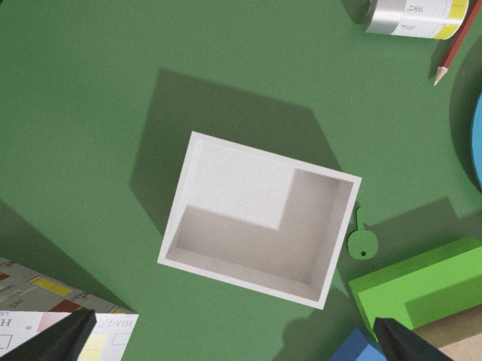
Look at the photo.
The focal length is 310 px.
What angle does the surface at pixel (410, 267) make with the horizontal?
Around 90 deg
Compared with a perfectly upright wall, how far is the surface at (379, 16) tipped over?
Around 43 deg
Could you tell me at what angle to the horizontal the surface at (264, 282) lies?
Around 90 deg
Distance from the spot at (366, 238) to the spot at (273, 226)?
Around 7 centimetres
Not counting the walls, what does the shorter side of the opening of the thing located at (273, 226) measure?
Around 9 centimetres
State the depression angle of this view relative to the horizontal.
Around 87 deg
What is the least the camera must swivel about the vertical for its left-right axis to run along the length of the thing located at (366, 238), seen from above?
Around 86 deg
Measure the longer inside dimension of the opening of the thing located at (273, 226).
Around 11 centimetres
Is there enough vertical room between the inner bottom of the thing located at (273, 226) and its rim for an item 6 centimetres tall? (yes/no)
No
